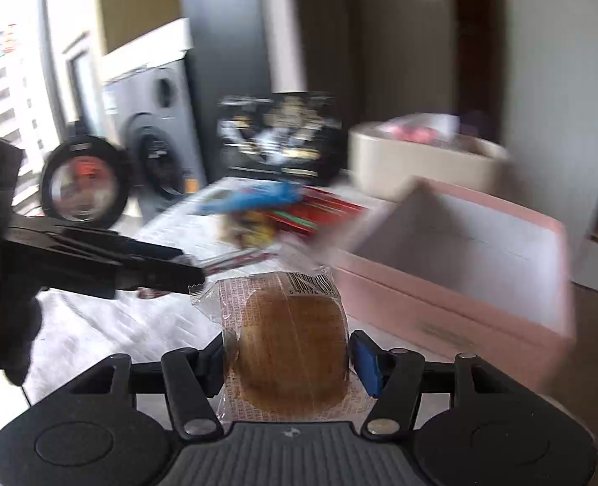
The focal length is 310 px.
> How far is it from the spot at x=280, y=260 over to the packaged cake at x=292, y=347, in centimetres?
23.6
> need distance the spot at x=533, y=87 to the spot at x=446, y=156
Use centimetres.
78.2
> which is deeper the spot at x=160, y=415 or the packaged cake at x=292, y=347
spot at x=160, y=415
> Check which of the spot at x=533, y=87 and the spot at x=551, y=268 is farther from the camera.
spot at x=533, y=87
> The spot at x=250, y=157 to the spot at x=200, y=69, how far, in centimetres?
52.3
